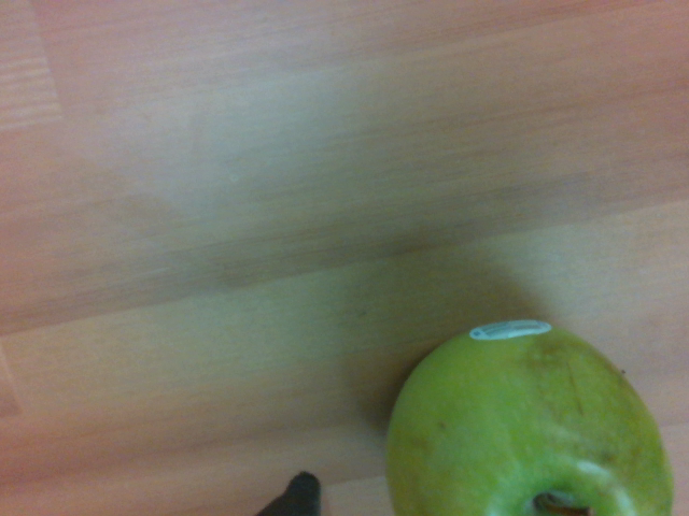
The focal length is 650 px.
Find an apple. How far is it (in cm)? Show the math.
Pixel: (528, 424)
Edges: (391, 418), (652, 418)
Size in pixels = 652 - 391 = 261 px
Real size ≈ 5.9 cm
Depth = focal length * real size / size in pixels = 650 * 5.9 / 261 = 14.7 cm
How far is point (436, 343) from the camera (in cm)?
18.6
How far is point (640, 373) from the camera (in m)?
0.190
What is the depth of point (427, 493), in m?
0.143
